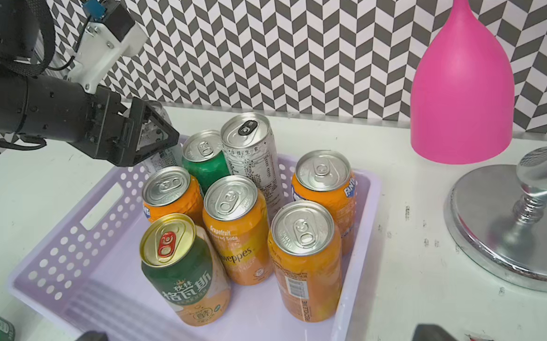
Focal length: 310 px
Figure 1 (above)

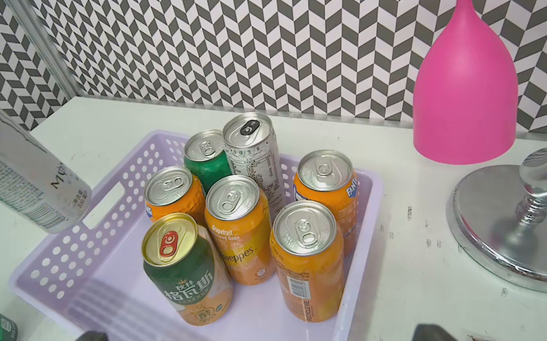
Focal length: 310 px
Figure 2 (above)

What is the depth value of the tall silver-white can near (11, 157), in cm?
22.4 cm.
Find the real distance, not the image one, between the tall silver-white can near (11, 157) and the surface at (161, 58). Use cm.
43.4 cm.
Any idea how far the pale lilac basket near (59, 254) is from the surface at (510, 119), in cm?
48.4 cm.
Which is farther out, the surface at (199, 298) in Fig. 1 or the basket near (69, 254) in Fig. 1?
The basket near (69, 254) in Fig. 1.
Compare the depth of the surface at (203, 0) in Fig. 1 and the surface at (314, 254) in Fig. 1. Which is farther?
The surface at (203, 0) in Fig. 1.
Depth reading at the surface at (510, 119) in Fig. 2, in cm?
28.6 cm.
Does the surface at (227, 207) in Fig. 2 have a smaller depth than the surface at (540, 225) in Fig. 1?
Yes.
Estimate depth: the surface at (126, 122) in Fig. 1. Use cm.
31.3 cm.
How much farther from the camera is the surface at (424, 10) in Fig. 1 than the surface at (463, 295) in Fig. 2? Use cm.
7.8 cm.
